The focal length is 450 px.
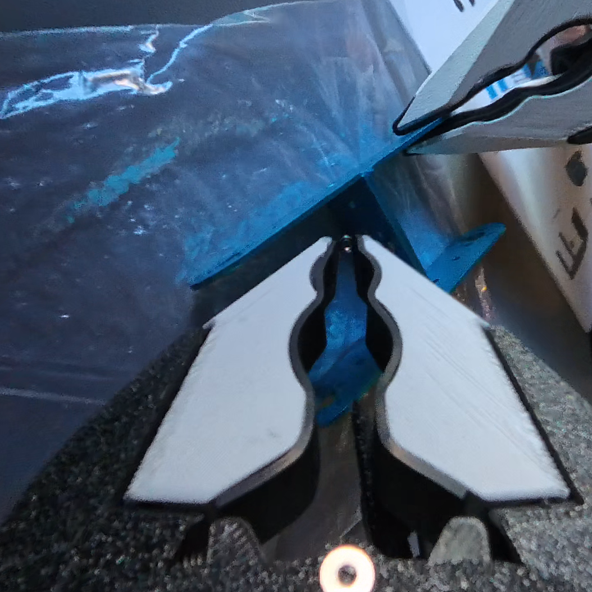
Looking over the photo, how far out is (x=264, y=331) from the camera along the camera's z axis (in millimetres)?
96

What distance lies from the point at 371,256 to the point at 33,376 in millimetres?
88

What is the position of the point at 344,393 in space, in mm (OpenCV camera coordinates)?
(17, 31, 143)

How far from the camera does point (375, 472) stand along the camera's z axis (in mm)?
81

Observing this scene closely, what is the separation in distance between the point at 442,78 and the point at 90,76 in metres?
0.119

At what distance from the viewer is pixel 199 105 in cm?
14.6

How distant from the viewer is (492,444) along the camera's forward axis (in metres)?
0.068

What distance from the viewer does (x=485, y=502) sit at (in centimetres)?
6.1

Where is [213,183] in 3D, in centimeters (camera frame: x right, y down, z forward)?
(-2.5, -3.6, 14.7)

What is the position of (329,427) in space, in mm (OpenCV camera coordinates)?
(14, 47, 161)

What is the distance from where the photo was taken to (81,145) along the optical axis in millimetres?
129

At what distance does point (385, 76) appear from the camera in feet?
0.611

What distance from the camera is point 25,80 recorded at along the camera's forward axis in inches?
4.86

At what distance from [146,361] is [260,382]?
6.0 centimetres

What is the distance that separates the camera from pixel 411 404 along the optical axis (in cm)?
7.6
